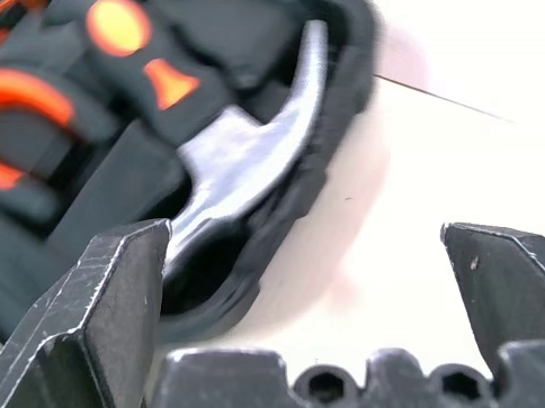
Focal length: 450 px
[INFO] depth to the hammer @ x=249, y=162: 144 millimetres
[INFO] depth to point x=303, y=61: 152 millimetres
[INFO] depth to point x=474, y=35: 175 millimetres
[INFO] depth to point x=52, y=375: 56 millimetres
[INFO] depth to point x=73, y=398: 59 millimetres
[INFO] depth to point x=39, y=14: 205 millimetres
